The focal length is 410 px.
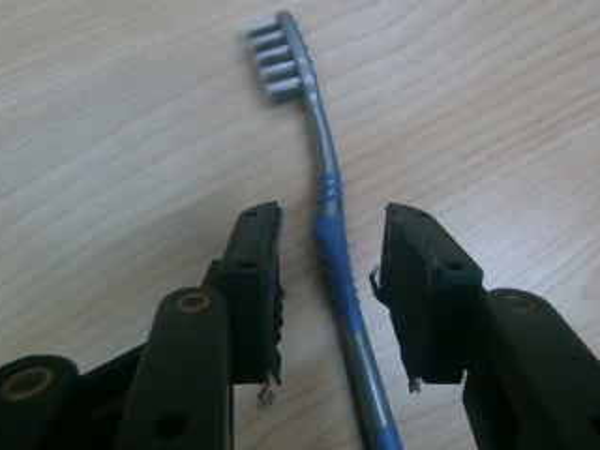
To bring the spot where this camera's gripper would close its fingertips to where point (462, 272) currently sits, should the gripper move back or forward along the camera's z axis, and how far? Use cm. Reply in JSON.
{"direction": "back", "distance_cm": 4.1}

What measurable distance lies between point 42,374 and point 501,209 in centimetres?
14.2

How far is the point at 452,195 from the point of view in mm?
143

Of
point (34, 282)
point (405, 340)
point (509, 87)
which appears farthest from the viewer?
point (509, 87)

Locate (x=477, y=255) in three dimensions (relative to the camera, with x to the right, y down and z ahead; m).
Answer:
(0.062, 0.011, 0.143)

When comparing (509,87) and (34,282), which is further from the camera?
(509,87)

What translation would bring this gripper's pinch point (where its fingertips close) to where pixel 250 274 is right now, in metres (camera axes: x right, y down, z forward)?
(-0.017, 0.001, -0.040)

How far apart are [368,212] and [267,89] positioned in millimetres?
54

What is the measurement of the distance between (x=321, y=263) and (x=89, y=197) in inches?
3.11

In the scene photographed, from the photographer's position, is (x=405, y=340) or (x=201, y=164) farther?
(x=201, y=164)

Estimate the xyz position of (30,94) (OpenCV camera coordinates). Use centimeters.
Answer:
(-8.9, -4.3, 13.2)

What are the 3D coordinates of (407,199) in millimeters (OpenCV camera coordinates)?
(37, -9, 142)

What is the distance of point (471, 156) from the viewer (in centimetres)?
14.5

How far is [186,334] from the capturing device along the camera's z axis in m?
0.063

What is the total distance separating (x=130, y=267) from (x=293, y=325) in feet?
0.185

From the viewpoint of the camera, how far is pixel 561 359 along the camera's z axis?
5.7 centimetres

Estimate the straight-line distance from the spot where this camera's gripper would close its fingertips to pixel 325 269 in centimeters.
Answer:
2.2

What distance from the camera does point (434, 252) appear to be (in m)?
0.079

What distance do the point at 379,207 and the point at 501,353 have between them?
8.3cm

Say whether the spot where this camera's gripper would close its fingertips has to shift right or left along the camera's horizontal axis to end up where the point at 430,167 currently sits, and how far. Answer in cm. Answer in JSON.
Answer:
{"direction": "right", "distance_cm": 3.8}

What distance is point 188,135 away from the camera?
5.35 inches

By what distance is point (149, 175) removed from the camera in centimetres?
13.4

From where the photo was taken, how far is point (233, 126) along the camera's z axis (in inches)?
5.41

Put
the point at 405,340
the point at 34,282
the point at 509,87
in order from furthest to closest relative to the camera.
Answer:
the point at 509,87 → the point at 34,282 → the point at 405,340

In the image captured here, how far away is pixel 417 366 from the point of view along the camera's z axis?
8.0 cm

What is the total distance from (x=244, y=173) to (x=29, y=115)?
7.3 centimetres
